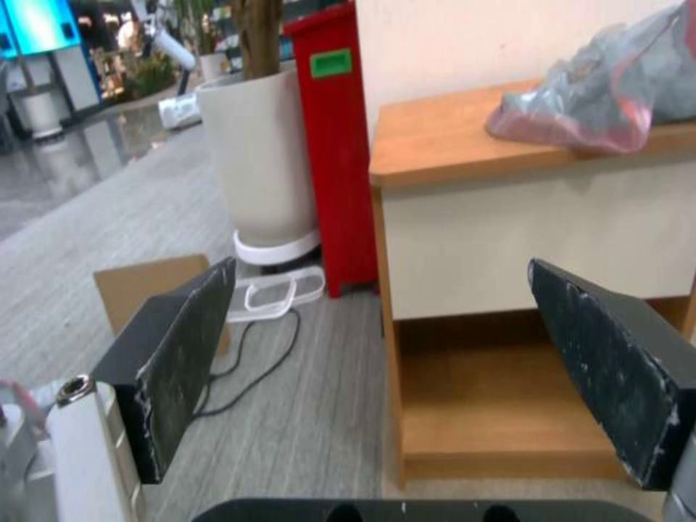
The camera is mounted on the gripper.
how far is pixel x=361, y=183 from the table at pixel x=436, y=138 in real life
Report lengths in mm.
485 mm
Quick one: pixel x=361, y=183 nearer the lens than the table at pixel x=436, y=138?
No
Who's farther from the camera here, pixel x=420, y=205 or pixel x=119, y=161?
Pixel x=119, y=161
